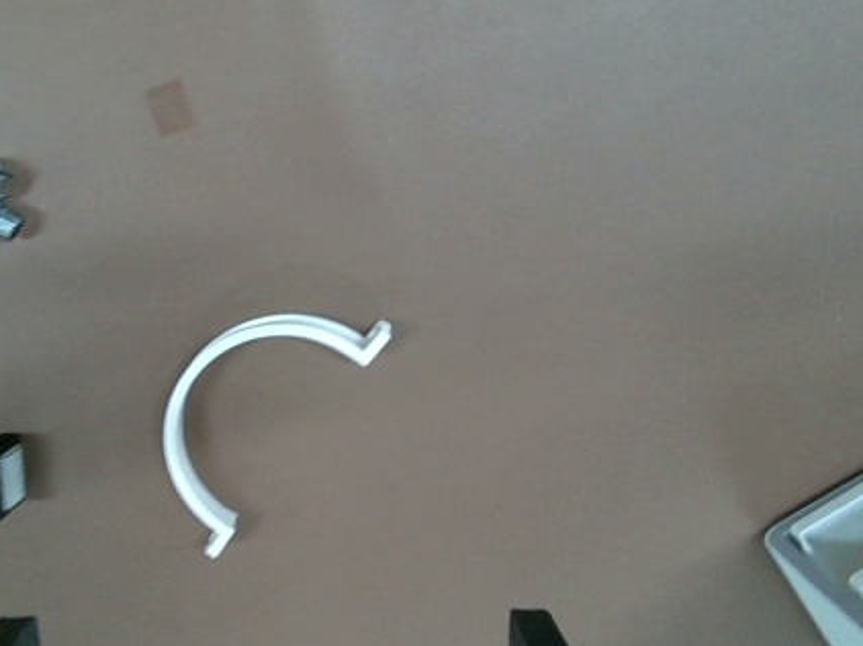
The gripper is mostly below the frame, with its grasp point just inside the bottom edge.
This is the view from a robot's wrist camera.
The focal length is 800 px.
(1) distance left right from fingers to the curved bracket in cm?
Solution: right: 0.1 cm
